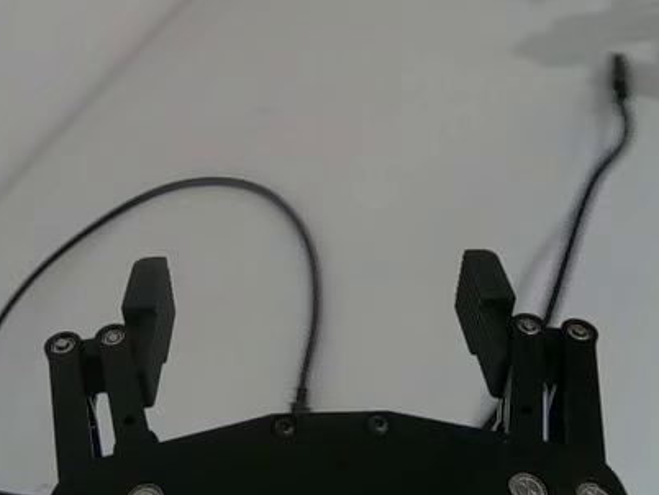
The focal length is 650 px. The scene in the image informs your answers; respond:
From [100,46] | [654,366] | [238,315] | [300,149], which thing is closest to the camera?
[654,366]

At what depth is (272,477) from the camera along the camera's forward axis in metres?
0.104

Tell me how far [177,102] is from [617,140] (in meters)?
0.305

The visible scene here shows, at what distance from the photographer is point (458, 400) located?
0.274m

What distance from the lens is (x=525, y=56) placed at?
42.1 cm

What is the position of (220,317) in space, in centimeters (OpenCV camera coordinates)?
(-5.7, 3.6, 33.2)

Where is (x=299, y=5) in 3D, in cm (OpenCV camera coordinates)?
(-2.6, -20.6, 54.4)

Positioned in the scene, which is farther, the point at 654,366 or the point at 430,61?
the point at 430,61

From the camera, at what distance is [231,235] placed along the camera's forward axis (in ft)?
1.221

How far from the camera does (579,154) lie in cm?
35.2

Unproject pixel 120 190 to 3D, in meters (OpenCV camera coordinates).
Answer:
(-0.143, -0.039, 0.433)

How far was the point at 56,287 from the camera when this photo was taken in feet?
1.280

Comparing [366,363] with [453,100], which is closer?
[366,363]

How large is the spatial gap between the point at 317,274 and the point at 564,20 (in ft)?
0.845

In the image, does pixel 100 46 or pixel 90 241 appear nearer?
pixel 90 241

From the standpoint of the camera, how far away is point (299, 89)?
45.3 cm

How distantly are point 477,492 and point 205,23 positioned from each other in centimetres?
53.1

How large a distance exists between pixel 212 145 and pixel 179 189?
0.139 ft

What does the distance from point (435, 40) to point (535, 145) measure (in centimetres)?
13.7

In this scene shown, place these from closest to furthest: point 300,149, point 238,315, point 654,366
point 654,366 → point 238,315 → point 300,149

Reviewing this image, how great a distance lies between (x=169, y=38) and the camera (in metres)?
0.555

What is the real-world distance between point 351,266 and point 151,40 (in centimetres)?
33.1

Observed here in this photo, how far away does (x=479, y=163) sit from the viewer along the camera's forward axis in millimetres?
363
